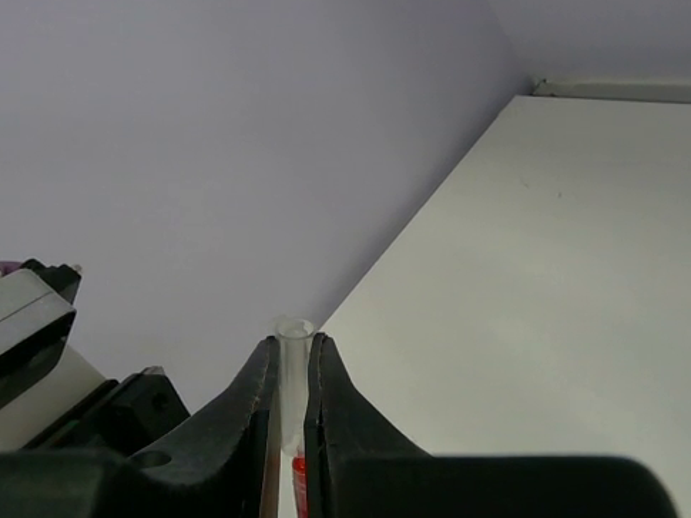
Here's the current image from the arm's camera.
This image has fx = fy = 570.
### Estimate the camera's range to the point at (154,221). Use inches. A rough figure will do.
Roughly 24in.

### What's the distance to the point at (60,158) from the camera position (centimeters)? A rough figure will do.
Its depth is about 56cm.

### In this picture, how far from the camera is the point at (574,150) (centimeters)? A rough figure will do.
The point at (574,150) sits about 64cm away.

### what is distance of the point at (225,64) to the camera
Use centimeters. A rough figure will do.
61cm, roughly.

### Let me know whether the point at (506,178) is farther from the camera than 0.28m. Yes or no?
Yes

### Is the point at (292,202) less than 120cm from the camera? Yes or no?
Yes

